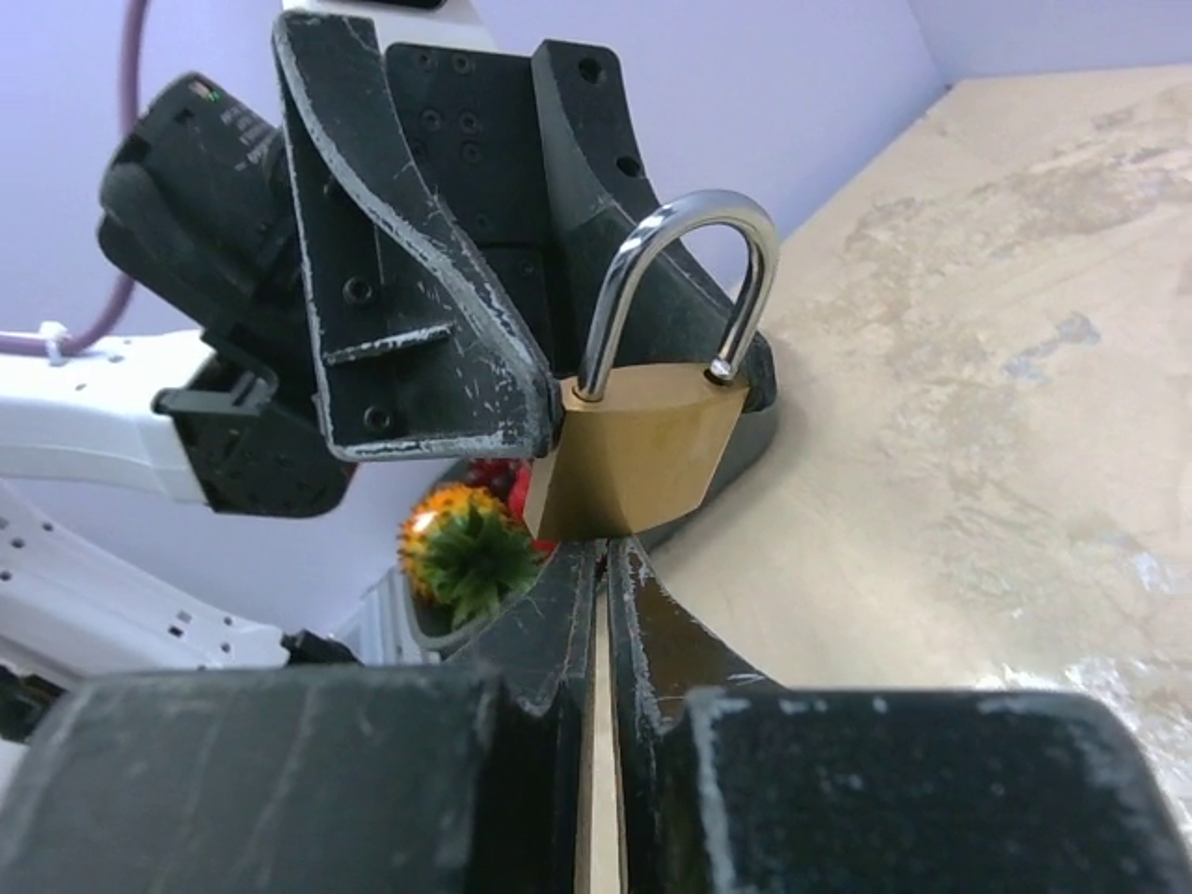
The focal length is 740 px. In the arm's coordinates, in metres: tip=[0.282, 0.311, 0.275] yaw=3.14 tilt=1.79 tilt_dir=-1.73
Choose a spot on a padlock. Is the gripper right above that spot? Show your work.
Padlock: at (637, 453)
Spot straight below the gripper: (603, 546)
Offset right in the image ≈ 0.023 m
Offset up in the image ≈ -0.012 m (as if seen from straight overhead; perspective puts the point's pixel above the landing spot)
Image right, in the arm's axes = (cos(yaw), sin(yaw)) = (cos(3.14), sin(3.14)) = (-1.000, 0.002)
Image up, in the arm's axes = (-sin(yaw), cos(yaw)) = (-0.002, -1.000)
Move = offset right * image right + offset up * image up = 0.023 * (-1.000, 0.002) + (-0.012) * (-0.002, -1.000) = (-0.023, 0.012) m
Goal = tip + move = (0.282, 0.311) + (-0.023, 0.012) = (0.259, 0.323) m
Distance to move = sqrt((-0.023)^2 + 0.012^2) = 0.026 m
Lined up (within 0.02 m)? 0.026 >= 0.02, so no
